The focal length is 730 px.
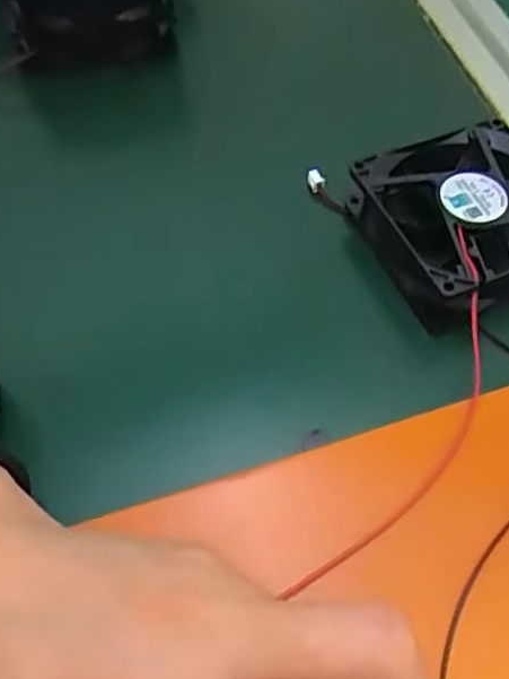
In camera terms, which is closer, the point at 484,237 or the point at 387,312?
the point at 484,237

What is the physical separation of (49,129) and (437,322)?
0.799ft

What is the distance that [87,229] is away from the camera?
1.605ft

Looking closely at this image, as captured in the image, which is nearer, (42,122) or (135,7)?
(135,7)

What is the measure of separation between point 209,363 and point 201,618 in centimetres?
42.7

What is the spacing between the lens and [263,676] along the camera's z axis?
0.512 ft

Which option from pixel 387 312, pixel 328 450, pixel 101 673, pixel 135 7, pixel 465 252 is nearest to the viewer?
pixel 101 673

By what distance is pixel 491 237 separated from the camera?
29.7 centimetres

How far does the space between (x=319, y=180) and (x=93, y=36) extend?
0.142 meters

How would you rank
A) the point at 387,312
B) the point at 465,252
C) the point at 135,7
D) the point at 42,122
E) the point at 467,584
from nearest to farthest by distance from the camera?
the point at 467,584 < the point at 465,252 < the point at 135,7 < the point at 42,122 < the point at 387,312

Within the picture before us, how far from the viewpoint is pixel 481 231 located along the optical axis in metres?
0.294

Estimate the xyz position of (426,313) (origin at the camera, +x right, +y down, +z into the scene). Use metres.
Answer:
(0.070, -0.011, 0.292)

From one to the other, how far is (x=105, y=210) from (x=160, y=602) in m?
0.355

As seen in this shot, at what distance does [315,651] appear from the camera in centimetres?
15.8

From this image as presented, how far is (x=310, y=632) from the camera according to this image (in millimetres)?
160

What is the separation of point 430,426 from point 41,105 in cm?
27.0

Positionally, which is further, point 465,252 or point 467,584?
point 465,252

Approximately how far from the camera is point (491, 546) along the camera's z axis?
22.2cm

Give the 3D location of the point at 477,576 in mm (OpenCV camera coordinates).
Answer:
(68, 72, 216)

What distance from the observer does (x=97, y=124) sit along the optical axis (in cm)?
40.9

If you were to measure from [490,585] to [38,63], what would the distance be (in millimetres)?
327

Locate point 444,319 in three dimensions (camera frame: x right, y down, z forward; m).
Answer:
(0.077, -0.008, 0.289)

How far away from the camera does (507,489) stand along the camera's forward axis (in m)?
0.232
